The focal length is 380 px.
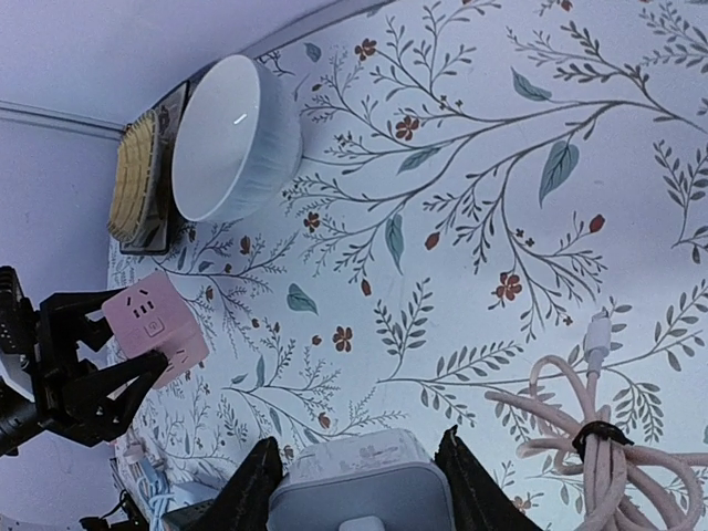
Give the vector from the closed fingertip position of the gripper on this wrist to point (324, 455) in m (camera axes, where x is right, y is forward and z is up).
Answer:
(-0.010, 0.002, -0.001)

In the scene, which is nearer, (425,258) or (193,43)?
(425,258)

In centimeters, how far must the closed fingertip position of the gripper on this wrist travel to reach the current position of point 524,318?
10.6

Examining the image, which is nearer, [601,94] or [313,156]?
[601,94]

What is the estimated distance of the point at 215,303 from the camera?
1.094 ft

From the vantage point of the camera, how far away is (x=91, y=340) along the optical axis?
260mm

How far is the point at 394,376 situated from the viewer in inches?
8.09

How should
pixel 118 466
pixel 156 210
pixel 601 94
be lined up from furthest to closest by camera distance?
pixel 118 466 > pixel 156 210 > pixel 601 94

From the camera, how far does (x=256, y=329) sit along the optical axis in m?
0.290

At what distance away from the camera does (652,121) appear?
0.123m

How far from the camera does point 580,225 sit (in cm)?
14.6

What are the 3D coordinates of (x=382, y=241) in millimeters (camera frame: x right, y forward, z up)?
(15, 216, 12)

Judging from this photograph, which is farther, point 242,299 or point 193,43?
point 193,43

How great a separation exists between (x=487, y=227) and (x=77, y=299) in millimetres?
291

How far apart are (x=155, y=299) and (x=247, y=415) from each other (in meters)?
0.125

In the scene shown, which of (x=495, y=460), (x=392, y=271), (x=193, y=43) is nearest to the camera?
(x=495, y=460)

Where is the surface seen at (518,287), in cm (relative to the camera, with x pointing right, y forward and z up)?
(7.5, 16.4, -1.1)

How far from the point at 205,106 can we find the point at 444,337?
238mm

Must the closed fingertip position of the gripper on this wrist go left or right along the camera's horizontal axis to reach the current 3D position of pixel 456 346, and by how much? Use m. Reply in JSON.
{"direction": "right", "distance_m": 0.049}

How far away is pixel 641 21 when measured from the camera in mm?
120

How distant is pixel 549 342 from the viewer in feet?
0.501

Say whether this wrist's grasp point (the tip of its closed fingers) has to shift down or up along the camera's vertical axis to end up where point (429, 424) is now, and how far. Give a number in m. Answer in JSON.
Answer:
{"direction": "down", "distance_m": 0.035}

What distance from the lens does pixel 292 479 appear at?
0.077 metres

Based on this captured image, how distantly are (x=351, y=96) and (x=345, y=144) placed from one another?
0.035 meters

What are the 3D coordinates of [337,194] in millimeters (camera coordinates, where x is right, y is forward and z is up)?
(-11, 240, 44)

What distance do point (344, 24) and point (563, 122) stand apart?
18.3 centimetres

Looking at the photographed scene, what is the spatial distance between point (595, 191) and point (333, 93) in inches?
7.23
